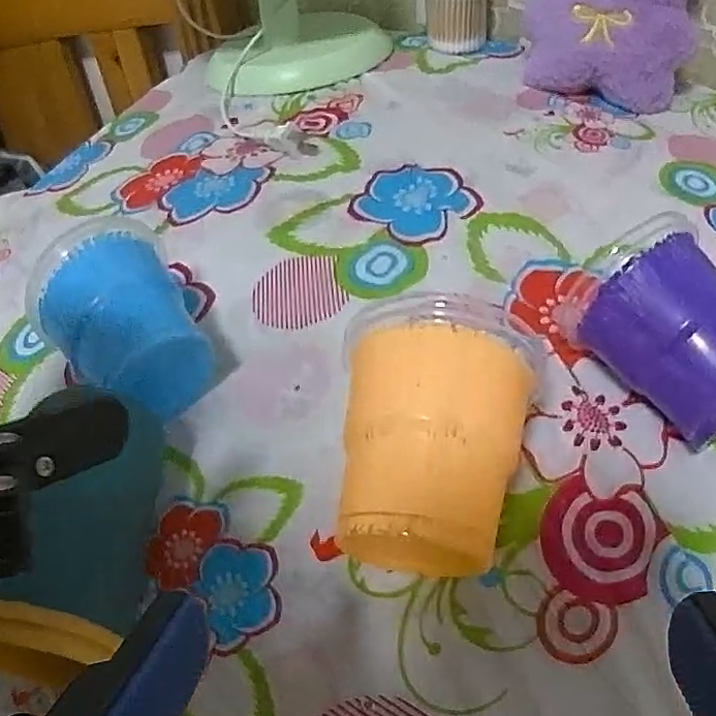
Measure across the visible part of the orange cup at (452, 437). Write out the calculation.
Real size ≈ 6.0 cm
Edges: (343, 430), (521, 443)
Apparent size = √((521 - 343)² + (443 - 430)²) = 178 px
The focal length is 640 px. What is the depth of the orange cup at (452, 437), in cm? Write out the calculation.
Depth = focal length × real size / apparent size = 640 × 6.0 / 178 = 21.6 cm
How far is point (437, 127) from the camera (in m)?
0.42
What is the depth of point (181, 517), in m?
0.25
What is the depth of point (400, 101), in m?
0.45
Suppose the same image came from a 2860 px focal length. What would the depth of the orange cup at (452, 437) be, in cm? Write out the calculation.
Depth = focal length × real size / apparent size = 2860 × 6.0 / 178 = 96.4 cm
